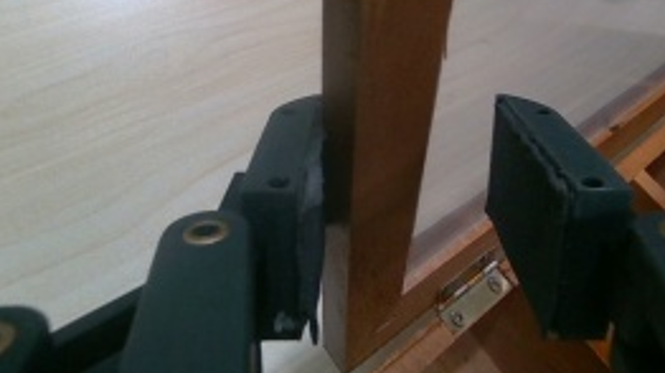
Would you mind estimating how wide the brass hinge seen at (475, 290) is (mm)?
About 11 mm.
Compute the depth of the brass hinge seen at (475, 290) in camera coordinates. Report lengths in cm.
Its depth is about 15.3 cm.
